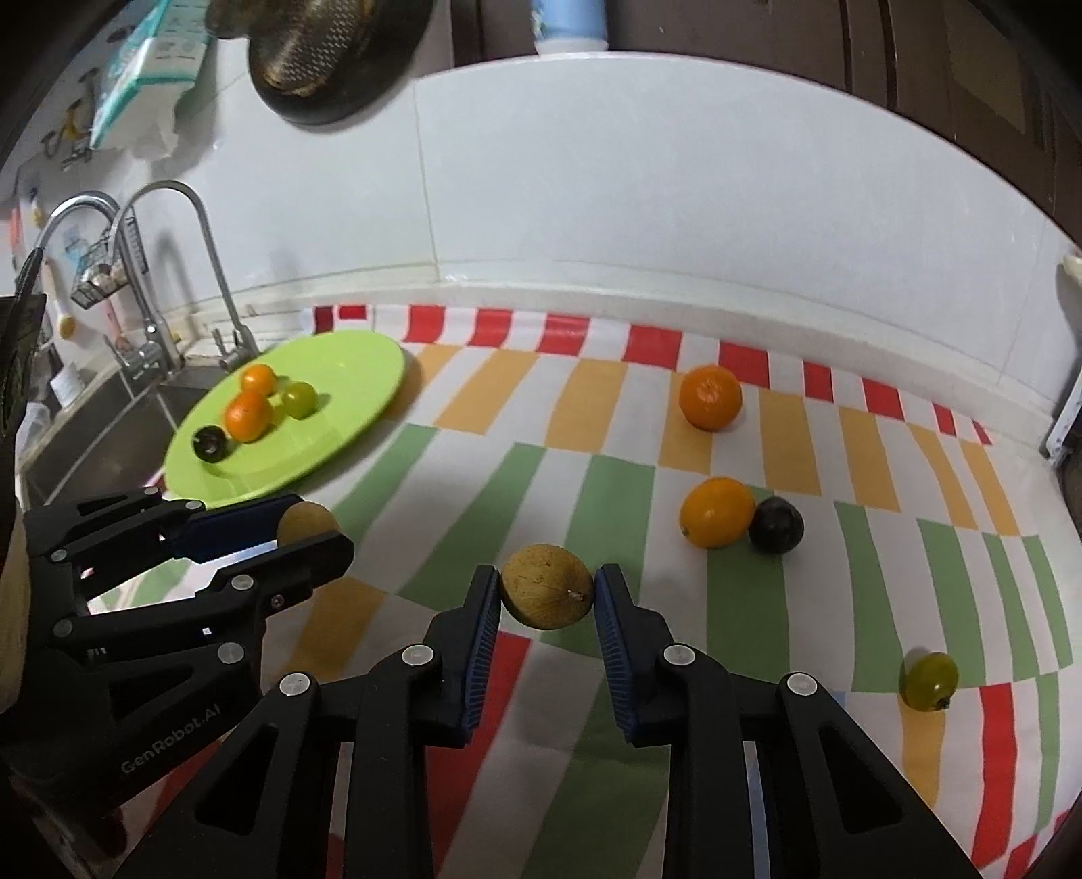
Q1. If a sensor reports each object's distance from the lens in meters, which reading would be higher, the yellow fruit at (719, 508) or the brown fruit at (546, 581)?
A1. the yellow fruit

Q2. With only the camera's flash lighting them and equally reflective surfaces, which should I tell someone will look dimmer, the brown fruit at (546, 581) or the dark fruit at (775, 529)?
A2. the dark fruit

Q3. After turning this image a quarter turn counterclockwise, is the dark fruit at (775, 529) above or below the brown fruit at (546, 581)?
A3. above

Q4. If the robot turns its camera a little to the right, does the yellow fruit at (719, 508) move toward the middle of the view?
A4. yes

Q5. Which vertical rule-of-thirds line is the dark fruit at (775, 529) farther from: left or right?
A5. left

